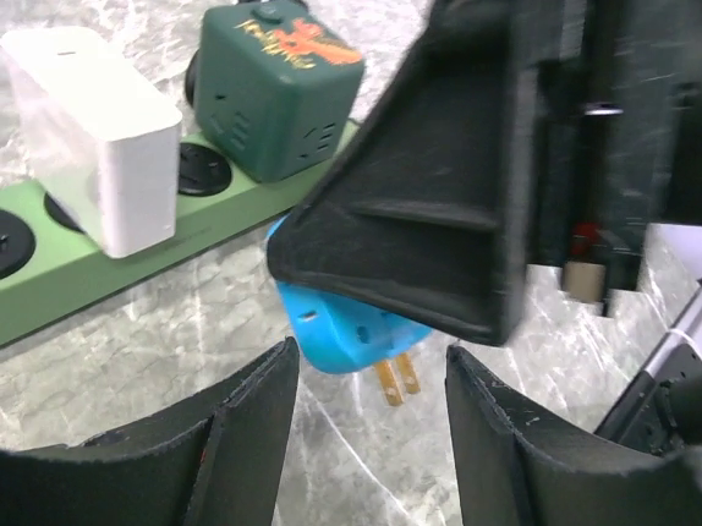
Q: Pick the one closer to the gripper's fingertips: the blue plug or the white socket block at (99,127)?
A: The blue plug
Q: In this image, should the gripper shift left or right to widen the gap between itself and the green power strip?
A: Right
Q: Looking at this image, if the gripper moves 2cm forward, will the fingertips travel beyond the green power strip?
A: No
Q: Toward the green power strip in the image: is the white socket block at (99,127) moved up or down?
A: Down
